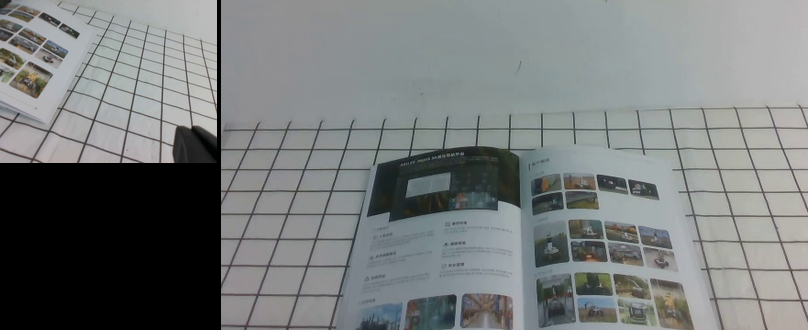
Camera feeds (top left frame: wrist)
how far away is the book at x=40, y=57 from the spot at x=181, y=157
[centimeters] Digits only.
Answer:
28.9
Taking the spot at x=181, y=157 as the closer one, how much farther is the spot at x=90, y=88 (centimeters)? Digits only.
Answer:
24.2
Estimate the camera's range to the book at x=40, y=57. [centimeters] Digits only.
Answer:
33.9
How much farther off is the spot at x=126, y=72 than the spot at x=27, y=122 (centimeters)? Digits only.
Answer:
12.6
